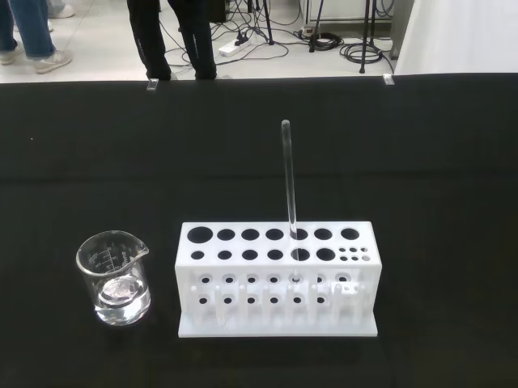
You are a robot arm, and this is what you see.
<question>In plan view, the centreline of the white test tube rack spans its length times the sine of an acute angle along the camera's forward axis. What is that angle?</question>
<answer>0°</answer>
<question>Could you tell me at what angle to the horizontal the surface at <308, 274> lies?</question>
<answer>88°</answer>
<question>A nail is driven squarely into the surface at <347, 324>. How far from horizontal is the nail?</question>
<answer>50°</answer>
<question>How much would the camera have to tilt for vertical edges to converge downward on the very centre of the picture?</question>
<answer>50°</answer>
